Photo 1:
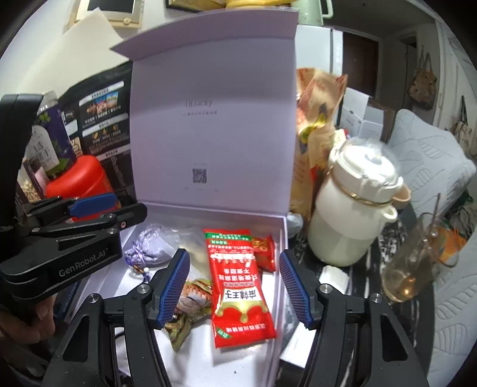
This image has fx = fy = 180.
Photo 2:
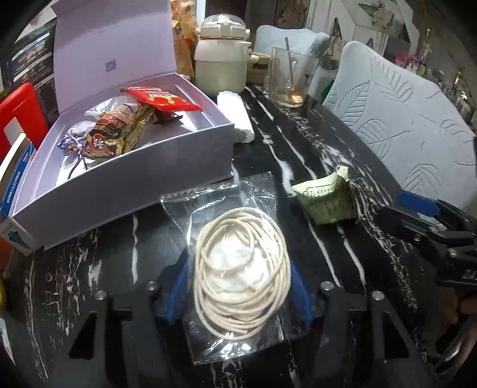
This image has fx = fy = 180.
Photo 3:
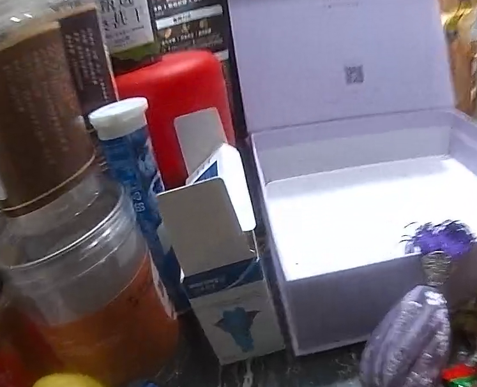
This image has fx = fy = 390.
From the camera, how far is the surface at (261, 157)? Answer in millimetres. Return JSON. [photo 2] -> {"answer_mm": 202}
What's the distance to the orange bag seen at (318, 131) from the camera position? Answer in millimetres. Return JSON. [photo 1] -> {"answer_mm": 170}
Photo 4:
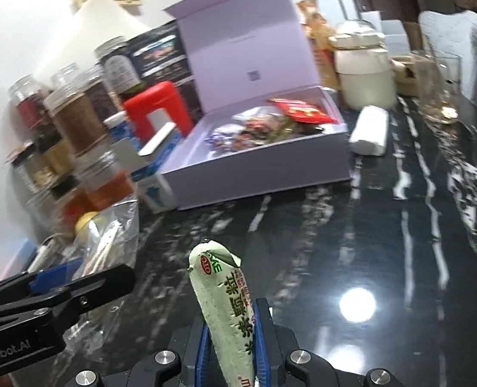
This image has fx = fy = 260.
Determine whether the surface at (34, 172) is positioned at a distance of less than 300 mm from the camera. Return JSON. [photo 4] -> {"answer": false}
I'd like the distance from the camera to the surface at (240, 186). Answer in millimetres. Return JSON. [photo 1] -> {"answer_mm": 219}
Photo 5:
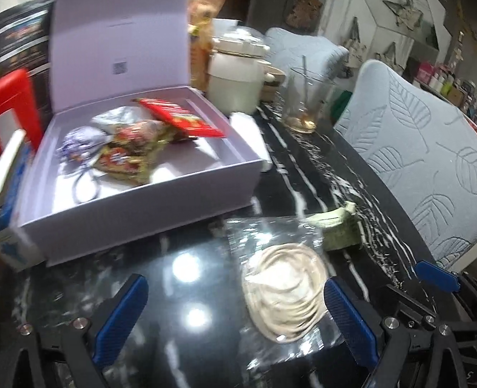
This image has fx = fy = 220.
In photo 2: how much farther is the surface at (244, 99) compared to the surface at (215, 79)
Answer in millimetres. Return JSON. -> {"answer_mm": 45}
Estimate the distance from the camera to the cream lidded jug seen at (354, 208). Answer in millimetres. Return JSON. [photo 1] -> {"answer_mm": 155}
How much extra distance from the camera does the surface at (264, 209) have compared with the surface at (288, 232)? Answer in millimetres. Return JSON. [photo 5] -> {"answer_mm": 41}
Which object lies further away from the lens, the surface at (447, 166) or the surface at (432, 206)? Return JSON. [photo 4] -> {"answer": "surface at (447, 166)"}
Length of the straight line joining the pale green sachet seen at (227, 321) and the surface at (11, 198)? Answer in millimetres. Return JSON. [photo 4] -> {"answer_mm": 494}
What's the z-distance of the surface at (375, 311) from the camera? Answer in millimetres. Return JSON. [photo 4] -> {"answer_mm": 150}
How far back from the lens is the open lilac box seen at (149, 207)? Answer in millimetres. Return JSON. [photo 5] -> {"answer_mm": 165}
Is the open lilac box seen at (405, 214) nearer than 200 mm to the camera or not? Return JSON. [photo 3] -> {"answer": false}
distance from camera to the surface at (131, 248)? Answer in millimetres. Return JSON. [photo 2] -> {"answer_mm": 125}
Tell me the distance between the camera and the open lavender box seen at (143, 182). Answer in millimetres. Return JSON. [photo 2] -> {"answer_mm": 129}
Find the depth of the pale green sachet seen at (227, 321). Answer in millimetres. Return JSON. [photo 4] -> {"answer_mm": 89}
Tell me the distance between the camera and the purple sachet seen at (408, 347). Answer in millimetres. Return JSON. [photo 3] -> {"answer_mm": 144}
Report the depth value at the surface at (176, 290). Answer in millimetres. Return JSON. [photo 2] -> {"answer_mm": 74}
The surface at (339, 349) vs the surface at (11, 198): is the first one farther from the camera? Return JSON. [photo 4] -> {"answer": false}
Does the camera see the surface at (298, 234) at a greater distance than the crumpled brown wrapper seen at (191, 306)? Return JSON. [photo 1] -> {"answer": true}
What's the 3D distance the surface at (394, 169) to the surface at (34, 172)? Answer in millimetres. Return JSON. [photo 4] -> {"answer_mm": 551}
